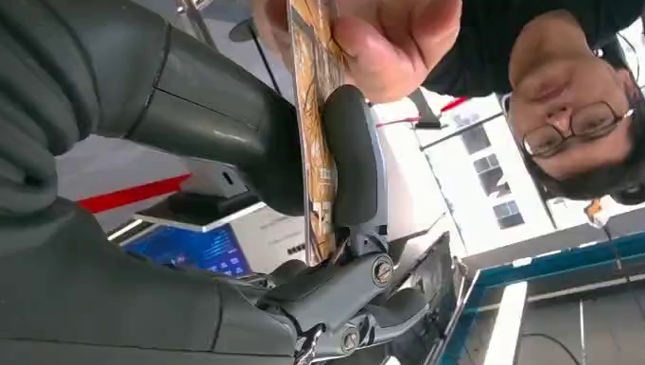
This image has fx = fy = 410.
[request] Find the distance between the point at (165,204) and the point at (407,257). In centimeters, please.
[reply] Estimated: 479.6 centimeters.
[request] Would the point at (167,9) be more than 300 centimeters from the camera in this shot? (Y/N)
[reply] N
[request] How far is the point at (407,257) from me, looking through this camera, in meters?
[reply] Approximately 5.714 meters.
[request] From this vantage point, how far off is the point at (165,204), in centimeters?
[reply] Somewhere near 134.6 centimeters.
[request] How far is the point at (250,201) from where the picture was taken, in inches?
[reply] 51.3 inches, roughly.
